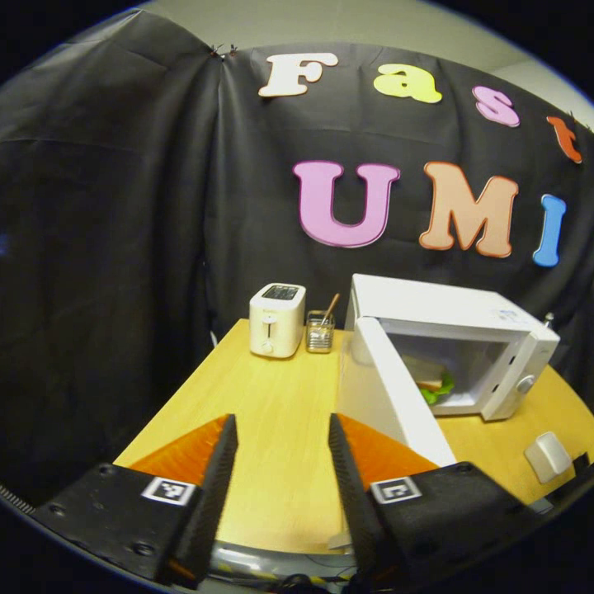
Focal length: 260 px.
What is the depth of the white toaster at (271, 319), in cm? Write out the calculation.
True span ~ 12.8 cm
Edges: (249, 318), (303, 321)
Apparent span = sqrt((303 - 249)**2 + (321 - 318)**2) = 54 px
Distance = focal length * true span / apparent span = 260 * 12.8 / 54 = 61.6 cm
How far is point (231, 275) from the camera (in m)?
0.84
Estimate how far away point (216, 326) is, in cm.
91.8
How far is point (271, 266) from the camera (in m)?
0.82
